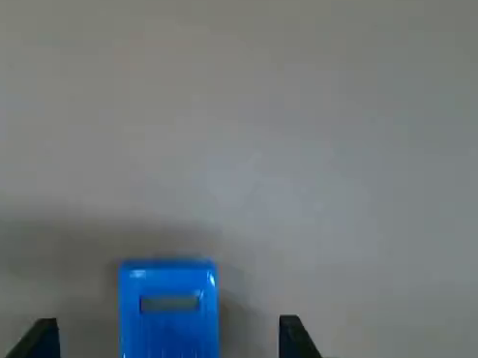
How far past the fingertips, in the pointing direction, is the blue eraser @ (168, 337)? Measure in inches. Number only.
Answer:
1.1
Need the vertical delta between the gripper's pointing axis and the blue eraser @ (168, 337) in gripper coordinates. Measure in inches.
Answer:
0.9 down
